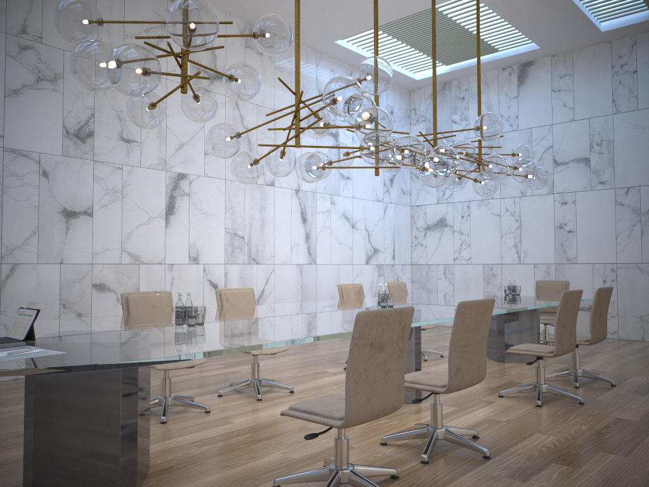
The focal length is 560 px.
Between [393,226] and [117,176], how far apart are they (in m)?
6.02

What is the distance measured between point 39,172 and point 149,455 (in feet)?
13.3

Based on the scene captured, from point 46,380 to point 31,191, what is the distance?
13.4ft

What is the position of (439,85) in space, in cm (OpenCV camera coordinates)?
(239, -327, 1165)

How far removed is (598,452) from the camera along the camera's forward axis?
3640 millimetres

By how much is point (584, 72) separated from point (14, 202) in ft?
29.7

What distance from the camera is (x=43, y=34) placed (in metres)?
6.41

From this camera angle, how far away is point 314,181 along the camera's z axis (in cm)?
511

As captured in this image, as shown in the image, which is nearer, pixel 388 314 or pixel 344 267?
pixel 388 314

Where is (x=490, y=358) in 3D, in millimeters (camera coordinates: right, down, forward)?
(2168, 1499, 7325)

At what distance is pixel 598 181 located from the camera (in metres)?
9.55

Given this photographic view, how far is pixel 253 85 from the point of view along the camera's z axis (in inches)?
163

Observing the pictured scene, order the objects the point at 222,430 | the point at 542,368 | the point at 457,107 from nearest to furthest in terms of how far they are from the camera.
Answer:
1. the point at 222,430
2. the point at 542,368
3. the point at 457,107

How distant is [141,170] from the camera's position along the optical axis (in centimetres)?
728

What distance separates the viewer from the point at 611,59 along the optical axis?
9.47 m

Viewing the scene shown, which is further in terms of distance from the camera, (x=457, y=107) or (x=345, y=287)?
(x=457, y=107)

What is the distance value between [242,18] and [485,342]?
672cm

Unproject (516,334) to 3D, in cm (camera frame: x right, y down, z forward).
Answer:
(241, 114, 705)

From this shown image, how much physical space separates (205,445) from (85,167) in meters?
4.23

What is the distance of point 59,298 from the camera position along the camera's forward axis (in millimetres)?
6446

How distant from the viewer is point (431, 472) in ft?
10.8

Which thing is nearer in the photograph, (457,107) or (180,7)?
(180,7)

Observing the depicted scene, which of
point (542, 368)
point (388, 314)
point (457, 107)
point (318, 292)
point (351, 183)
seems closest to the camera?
point (388, 314)
